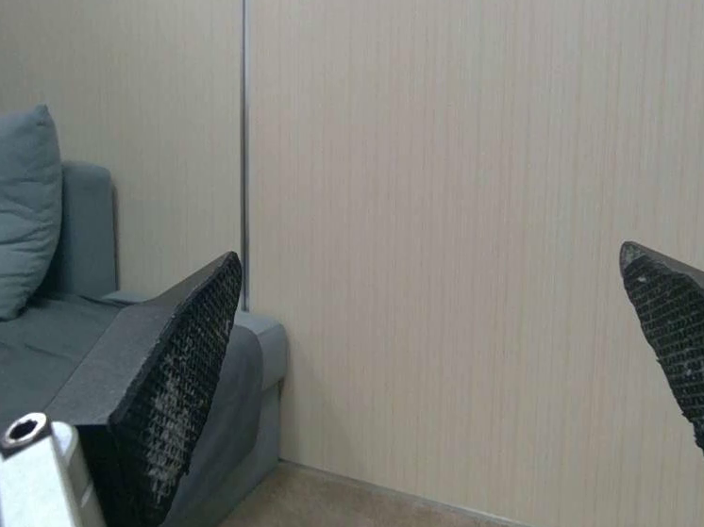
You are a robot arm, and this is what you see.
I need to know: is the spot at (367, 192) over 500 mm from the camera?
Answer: yes
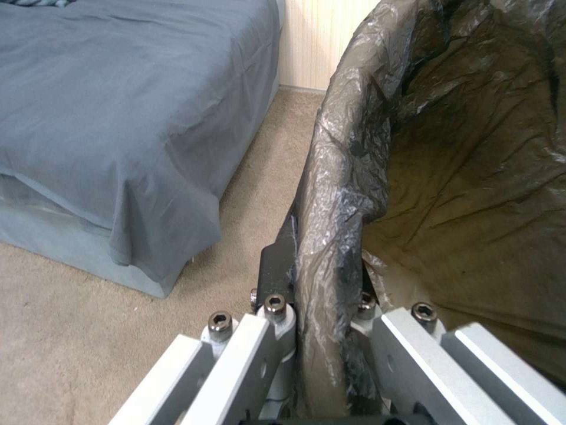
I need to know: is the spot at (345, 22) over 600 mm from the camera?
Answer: yes
